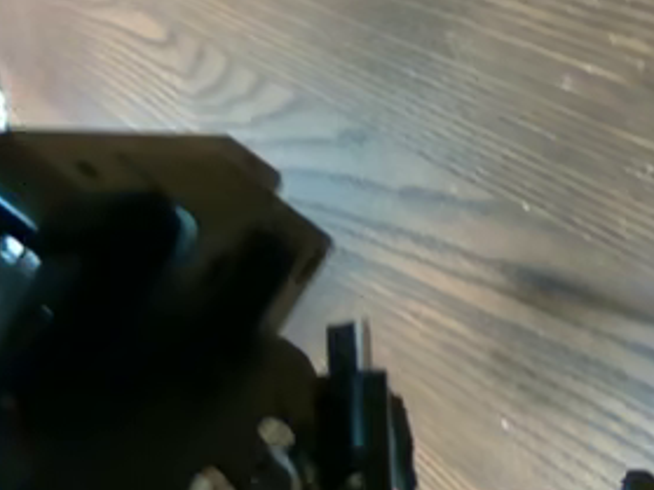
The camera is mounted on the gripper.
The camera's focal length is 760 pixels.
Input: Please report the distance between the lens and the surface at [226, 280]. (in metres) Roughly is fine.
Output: I'd say 0.12 metres.
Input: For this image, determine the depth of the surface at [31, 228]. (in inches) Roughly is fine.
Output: Approximately 3 inches.
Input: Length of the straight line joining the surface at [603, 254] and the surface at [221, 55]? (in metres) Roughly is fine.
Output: I get 0.24 metres.
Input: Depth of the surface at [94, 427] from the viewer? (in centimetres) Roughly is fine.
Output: It's about 10 centimetres away.
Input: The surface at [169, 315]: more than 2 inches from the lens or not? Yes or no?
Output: Yes
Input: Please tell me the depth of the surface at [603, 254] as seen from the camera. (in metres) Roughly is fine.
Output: The surface at [603, 254] sits about 0.20 metres away.
